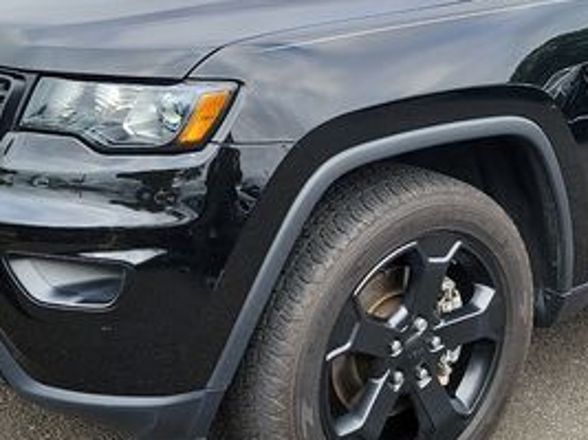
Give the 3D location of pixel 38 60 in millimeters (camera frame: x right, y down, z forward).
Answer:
(-498, -315, 2154)

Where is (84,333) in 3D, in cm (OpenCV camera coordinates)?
(-40, 21, 215)

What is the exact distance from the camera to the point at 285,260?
2216 millimetres

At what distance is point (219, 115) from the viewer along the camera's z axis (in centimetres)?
209

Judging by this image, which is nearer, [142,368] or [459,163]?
[142,368]

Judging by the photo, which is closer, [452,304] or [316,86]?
[316,86]

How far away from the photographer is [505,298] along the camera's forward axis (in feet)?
8.47

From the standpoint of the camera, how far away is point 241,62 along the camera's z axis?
6.93ft

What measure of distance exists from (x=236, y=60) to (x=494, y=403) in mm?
1103

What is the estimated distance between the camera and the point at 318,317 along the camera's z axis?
225 cm

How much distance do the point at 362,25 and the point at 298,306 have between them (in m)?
0.60

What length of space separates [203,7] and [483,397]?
3.78ft

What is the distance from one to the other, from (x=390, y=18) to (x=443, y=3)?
0.16 m

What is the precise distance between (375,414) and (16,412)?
1082 mm

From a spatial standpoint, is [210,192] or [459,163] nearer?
[210,192]

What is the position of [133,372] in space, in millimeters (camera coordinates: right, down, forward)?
(-309, 295, 2188)

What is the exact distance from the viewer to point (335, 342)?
2.34 m

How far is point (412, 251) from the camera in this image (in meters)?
2.40

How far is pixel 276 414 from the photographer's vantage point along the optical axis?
2.28 m

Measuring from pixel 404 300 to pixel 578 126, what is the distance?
0.62 metres

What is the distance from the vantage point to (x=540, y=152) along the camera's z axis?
2.52 metres
